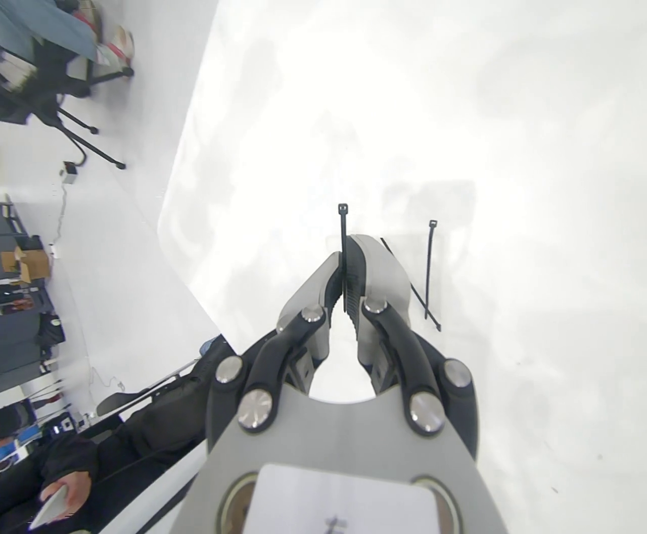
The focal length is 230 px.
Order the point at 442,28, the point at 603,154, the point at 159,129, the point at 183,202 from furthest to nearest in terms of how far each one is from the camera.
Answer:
the point at 159,129
the point at 183,202
the point at 442,28
the point at 603,154

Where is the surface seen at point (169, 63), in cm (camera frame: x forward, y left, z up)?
(133.9, 103.4, 110.4)

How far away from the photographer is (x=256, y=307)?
11.72 inches

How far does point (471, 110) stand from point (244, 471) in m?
0.219

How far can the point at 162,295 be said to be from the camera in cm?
183.5

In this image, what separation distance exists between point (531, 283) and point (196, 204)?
15.50 inches

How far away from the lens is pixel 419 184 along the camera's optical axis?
0.605 feet

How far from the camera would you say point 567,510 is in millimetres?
167

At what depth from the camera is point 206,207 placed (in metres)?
0.316

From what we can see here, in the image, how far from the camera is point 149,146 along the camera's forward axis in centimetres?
155.8

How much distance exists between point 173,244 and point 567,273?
1.588ft

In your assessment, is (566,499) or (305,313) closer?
(305,313)

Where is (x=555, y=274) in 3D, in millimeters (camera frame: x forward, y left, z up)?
(153, -144, -17)

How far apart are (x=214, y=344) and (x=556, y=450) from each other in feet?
3.609

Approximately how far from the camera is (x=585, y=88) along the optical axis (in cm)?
13.5

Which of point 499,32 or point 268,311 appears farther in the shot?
point 268,311

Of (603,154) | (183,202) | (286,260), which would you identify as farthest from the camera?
(183,202)

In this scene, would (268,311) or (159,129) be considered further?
(159,129)

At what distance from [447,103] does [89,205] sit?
10.599 ft

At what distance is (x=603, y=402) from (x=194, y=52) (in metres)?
1.885

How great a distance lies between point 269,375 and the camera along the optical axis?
66 millimetres

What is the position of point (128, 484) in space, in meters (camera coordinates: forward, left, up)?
(0.672, 0.648, -0.709)

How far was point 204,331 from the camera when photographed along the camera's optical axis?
163.7 cm
